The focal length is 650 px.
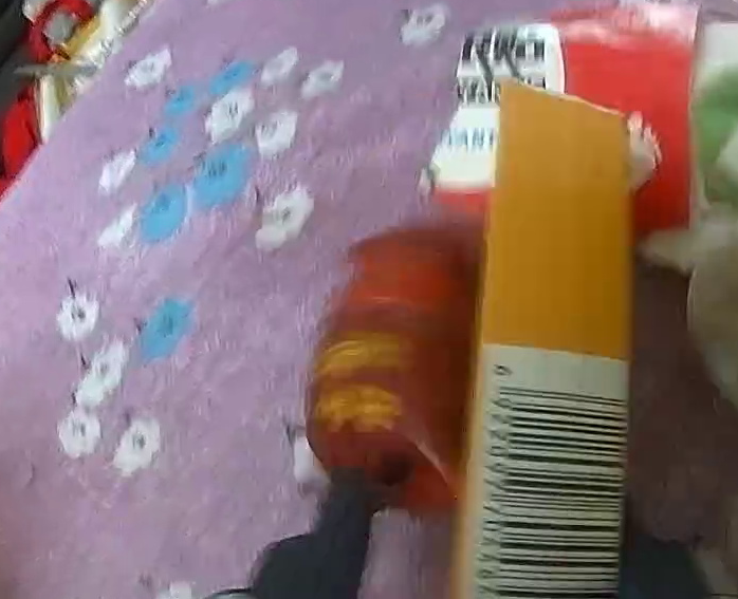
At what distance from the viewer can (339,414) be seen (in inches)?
4.85

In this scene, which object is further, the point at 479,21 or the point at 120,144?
the point at 120,144

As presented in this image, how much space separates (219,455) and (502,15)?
0.18 metres

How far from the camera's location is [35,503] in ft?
0.68

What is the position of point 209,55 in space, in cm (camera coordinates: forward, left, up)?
(28.9, 7.9, 11.6)

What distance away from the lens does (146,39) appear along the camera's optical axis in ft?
1.06

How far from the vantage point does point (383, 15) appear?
247 millimetres

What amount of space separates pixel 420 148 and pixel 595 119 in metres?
0.09

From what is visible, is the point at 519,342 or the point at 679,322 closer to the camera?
the point at 519,342

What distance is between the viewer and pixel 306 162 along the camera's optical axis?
22.1 centimetres

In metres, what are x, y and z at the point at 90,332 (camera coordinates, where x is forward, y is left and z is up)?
(0.231, 0.107, -0.012)

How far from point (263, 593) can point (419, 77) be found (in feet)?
0.59

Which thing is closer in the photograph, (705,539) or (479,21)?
(705,539)

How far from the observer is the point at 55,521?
0.20 m

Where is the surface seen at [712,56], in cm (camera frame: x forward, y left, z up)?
(13.1, -7.9, 5.9)

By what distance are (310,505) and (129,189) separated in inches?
6.62

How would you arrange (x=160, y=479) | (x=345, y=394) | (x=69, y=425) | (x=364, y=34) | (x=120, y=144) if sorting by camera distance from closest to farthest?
(x=345, y=394)
(x=160, y=479)
(x=69, y=425)
(x=364, y=34)
(x=120, y=144)

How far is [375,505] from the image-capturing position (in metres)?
0.11

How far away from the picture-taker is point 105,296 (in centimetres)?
23.6

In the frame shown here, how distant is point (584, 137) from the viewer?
0.11 m

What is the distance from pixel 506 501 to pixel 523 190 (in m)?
0.05

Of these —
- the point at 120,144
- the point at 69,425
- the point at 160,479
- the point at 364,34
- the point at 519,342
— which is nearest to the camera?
the point at 519,342

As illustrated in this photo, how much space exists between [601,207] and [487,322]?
3.0 centimetres
